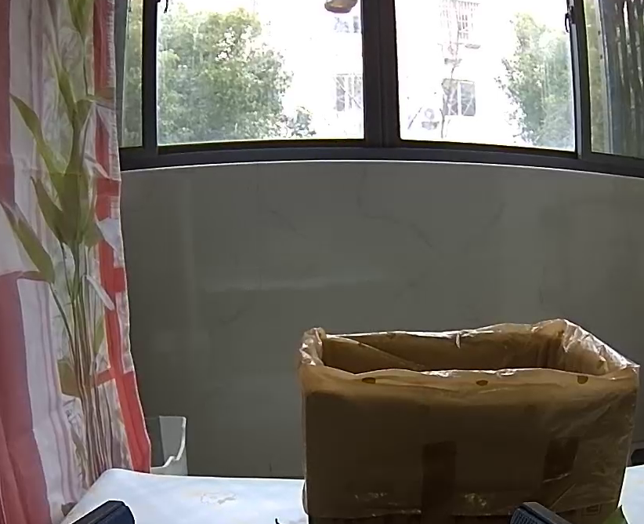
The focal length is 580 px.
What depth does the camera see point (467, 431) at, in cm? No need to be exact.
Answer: Around 45cm
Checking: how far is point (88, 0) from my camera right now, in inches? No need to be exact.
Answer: Around 33in
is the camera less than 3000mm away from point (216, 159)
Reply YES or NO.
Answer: YES
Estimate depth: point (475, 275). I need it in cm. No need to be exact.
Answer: Around 180cm
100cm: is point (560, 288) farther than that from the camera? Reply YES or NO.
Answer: YES
